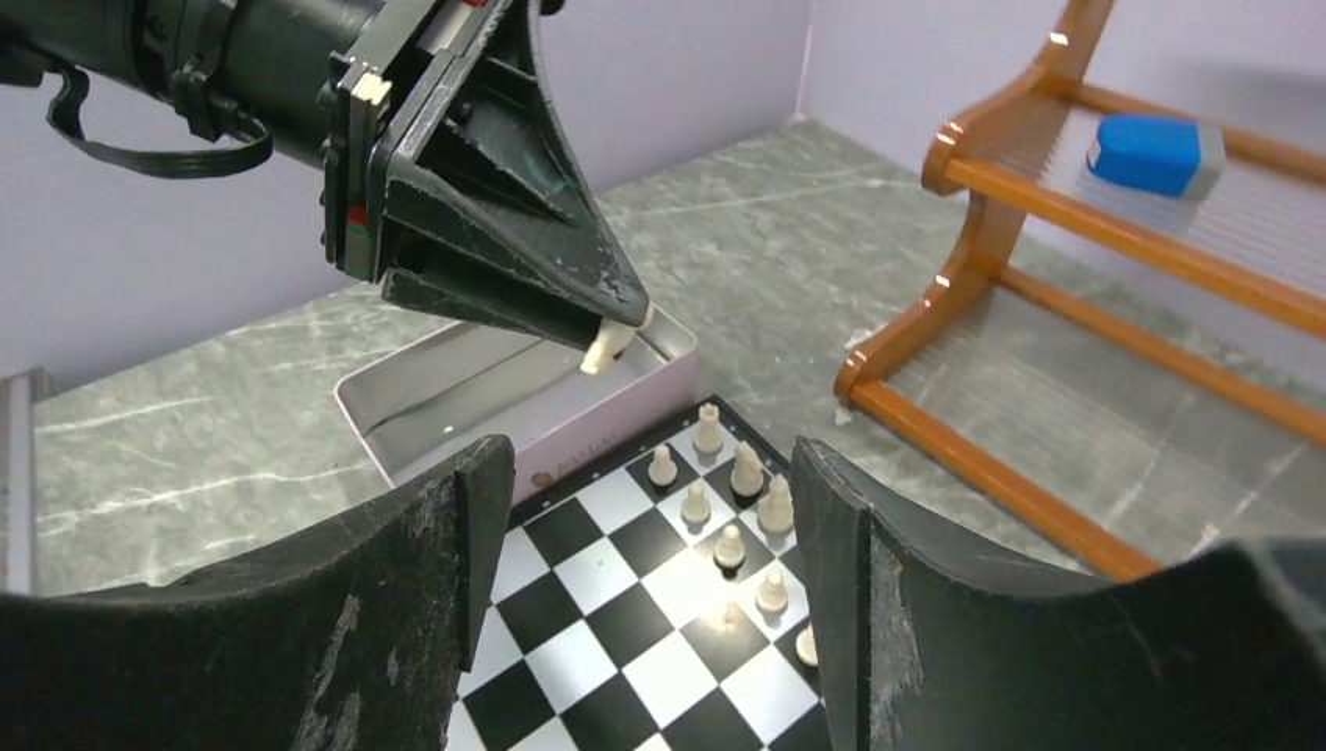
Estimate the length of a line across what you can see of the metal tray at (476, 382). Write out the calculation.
Actual span ≈ 20.7 cm
Opposite edges: (349, 419), (693, 398)
Apparent span = √((693 - 349)² + (419 - 398)²) = 345 px
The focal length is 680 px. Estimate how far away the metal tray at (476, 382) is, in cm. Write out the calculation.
Distance = focal length × actual span / apparent span = 680 × 20.7 / 345 = 40.8 cm
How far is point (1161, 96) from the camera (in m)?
0.463
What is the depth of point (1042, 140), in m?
0.364
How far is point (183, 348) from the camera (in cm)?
51.6
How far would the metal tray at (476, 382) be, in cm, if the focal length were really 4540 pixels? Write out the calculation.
Distance = focal length × actual span / apparent span = 4540 × 20.7 / 345 = 272.4 cm
